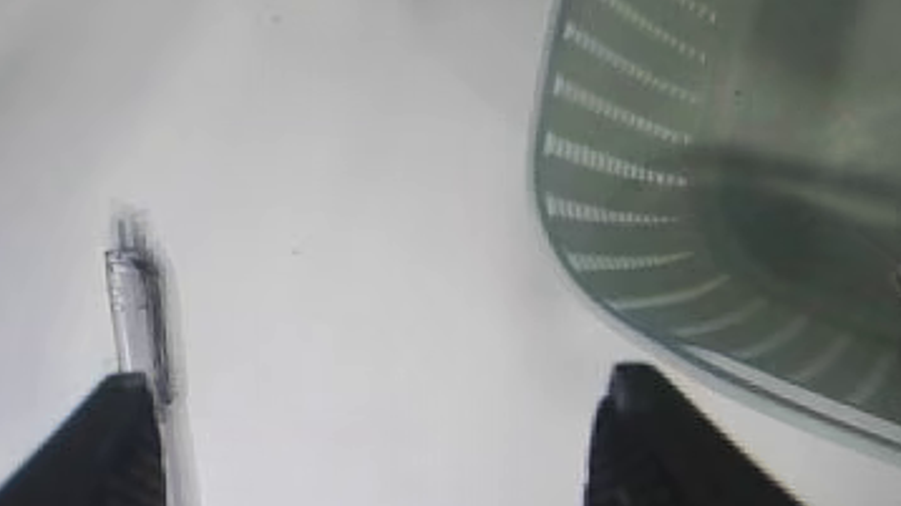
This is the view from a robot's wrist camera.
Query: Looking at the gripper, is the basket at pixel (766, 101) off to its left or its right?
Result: I'm going with right.
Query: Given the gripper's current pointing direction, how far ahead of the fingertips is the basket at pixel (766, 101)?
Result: 182 mm more.
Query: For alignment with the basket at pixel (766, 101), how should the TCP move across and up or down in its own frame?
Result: You'd move 103 mm to the right and 45 mm down.
